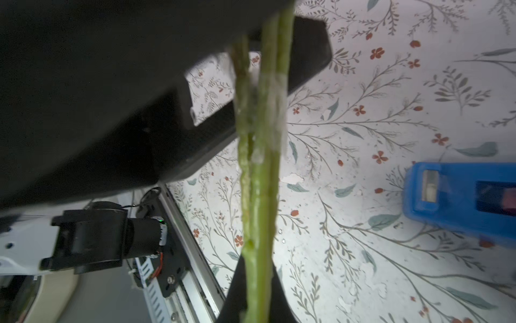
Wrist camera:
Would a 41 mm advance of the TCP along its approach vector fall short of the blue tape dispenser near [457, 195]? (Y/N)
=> Y
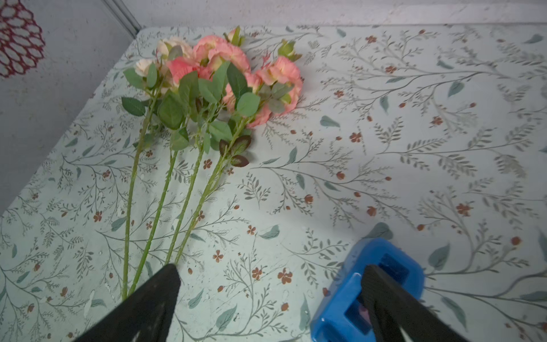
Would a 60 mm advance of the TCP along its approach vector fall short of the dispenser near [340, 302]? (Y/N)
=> N
